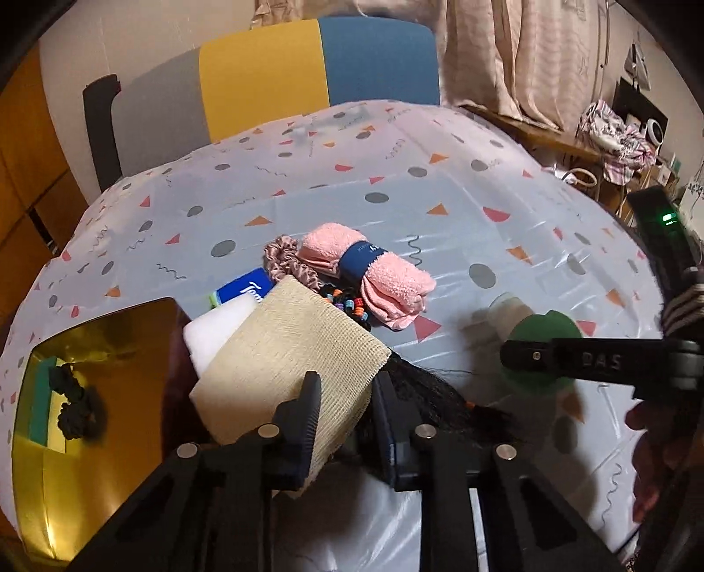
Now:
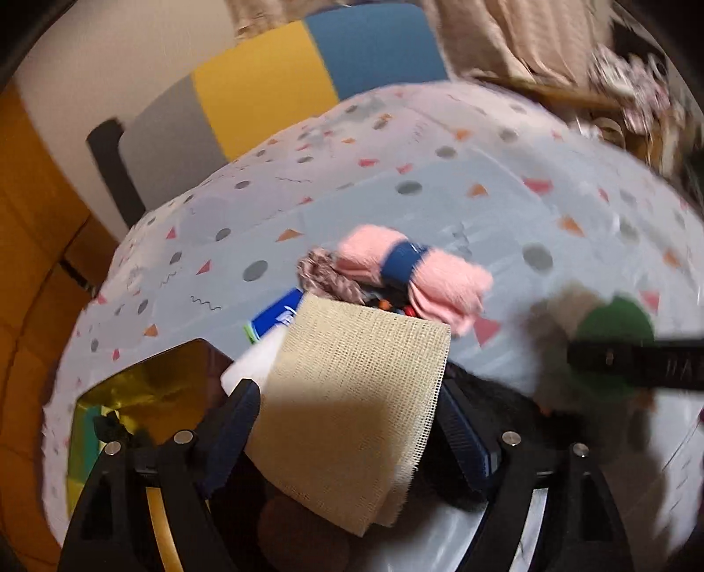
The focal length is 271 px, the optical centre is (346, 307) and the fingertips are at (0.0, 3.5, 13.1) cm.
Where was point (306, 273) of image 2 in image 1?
[271, 256]
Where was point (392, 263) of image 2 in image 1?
[350, 259]
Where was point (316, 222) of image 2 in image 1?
[286, 214]
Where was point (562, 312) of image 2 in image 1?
[499, 320]
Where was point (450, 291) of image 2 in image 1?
[398, 290]
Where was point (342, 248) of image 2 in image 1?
[308, 239]
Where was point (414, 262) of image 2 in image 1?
[371, 261]
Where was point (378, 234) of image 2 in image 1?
[342, 233]
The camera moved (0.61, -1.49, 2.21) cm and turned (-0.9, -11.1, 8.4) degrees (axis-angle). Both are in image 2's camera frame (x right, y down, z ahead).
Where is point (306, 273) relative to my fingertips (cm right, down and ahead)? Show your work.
Same point in image 1: (271, 256)
Lens distortion: too large to triangulate
Depth: about 22.7 cm
Right of the camera = (x - centre x) * depth / focal length = (306 - 346) * 22.7 / 271 = -3.4 cm
Down from the camera = (y - centre y) * depth / focal length = (273 - 307) * 22.7 / 271 = -2.8 cm
Offset = (right, down, depth) - fingertips = (-3.4, -2.8, 22.7) - (0.0, 3.5, 13.1) = (-3.4, -6.3, 9.6) cm
Between the fingers? no
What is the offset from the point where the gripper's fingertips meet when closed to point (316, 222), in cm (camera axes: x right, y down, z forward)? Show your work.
Same point in image 1: (286, 214)
Lens distortion: too large to triangulate
Depth: about 30.1 cm
Right of the camera: about -3.5 cm
Down from the camera: about -9.8 cm
Offset = (right, down, depth) - fingertips = (-3.5, -9.8, 30.1) - (0.0, 3.5, 13.1) = (-3.5, -13.3, 17.0) cm
Between the fingers? no
